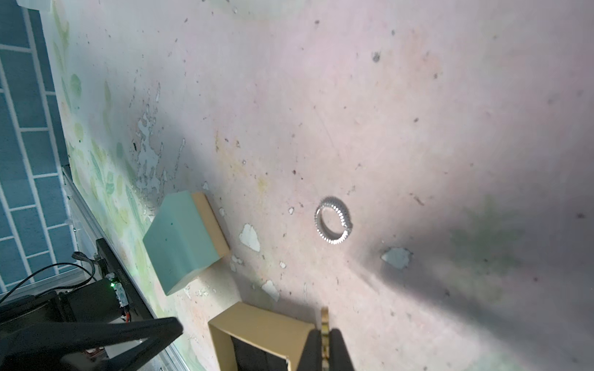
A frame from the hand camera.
### Which is the closer of the two, pixel (116, 85) or pixel (147, 359)?
pixel (147, 359)

### Which is farther out, pixel (212, 91) or pixel (490, 299)?
pixel (212, 91)

### What is the Euclidean distance between pixel (264, 236) and pixel (147, 359)? [cm]
roughly 10.6 cm

### Seen from the camera, which is farther off, pixel (264, 236) or pixel (48, 241)?
pixel (48, 241)

### Find the depth of pixel (297, 230). [cm]
roughly 13.8 cm

